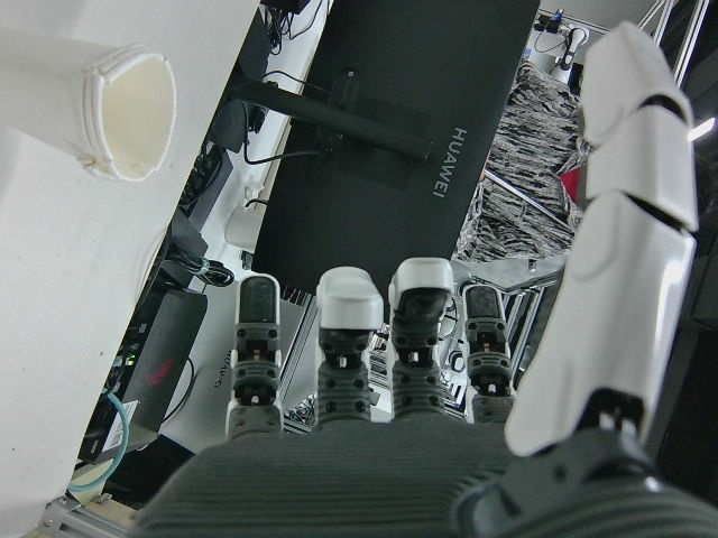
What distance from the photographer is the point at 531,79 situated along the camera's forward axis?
4.682ft

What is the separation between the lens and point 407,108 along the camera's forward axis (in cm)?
80.5

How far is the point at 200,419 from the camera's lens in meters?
0.958

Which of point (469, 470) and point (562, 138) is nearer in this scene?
point (469, 470)

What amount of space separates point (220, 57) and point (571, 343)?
62.2 centimetres

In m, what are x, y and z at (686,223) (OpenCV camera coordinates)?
(0.059, -0.009, 0.094)

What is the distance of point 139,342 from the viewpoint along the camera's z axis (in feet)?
2.468

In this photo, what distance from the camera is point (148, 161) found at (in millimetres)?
416

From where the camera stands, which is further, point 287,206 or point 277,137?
point 277,137

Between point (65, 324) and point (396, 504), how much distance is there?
0.566 meters

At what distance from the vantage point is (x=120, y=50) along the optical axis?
35.5cm

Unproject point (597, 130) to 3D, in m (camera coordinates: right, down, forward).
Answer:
(0.050, -0.030, 0.111)

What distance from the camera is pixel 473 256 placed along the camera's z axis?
1543 mm

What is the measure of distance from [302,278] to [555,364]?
77.0cm

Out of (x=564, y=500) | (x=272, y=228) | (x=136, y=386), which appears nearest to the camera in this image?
(x=564, y=500)

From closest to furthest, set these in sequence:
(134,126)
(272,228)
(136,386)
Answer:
(134,126) < (136,386) < (272,228)

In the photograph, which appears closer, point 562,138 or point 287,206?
point 287,206

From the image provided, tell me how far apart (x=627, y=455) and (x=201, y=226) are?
84.1 centimetres

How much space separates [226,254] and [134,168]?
2.077ft

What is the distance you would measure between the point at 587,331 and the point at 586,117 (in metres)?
0.051

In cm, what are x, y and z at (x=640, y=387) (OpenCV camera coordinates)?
(4.8, 2.0, 9.0)

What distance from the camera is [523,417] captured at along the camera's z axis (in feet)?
0.337

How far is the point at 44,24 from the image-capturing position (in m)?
0.392
